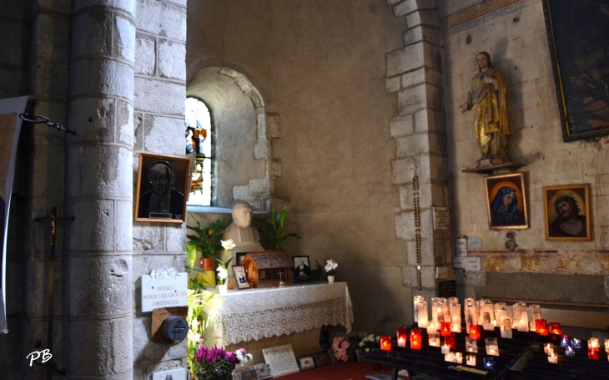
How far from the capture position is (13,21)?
3408 mm

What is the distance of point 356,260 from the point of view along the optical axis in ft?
19.9

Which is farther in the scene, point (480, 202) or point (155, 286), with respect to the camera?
point (480, 202)

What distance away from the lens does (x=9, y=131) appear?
2979 millimetres

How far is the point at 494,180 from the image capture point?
5180 millimetres

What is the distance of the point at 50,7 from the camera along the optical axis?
125 inches

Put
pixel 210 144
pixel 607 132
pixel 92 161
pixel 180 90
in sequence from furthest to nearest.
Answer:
pixel 210 144 > pixel 607 132 > pixel 180 90 > pixel 92 161

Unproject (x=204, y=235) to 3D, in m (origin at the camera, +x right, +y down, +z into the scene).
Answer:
(-1.03, 0.47, 5.41)

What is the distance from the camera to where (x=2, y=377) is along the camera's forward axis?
320 cm

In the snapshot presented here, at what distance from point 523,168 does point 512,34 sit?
1321 mm

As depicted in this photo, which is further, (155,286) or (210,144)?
(210,144)

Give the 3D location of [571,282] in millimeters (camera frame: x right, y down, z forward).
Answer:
(2380, 824, 4668)

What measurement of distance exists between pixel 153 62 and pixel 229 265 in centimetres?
277

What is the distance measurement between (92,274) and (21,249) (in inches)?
28.1

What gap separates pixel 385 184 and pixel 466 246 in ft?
3.56

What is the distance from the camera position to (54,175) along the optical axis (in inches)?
123

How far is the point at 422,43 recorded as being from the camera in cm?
553

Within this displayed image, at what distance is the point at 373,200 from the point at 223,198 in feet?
6.78

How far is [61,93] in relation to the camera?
318cm

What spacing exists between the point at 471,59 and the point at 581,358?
10.9 feet

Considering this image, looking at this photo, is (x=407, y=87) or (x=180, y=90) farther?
(x=407, y=87)

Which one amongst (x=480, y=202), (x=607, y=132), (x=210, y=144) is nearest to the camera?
(x=607, y=132)

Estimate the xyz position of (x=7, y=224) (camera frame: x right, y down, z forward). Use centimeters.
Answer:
(-163, 19, 287)
